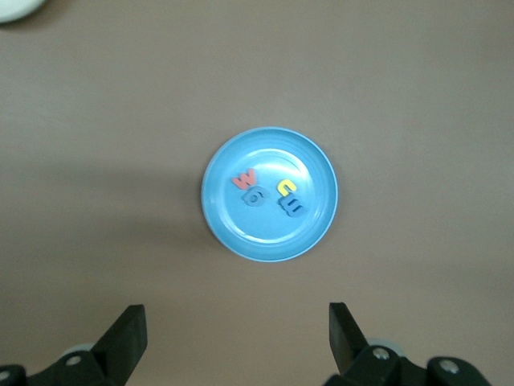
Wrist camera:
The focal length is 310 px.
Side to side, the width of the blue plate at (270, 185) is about 7.8 in.
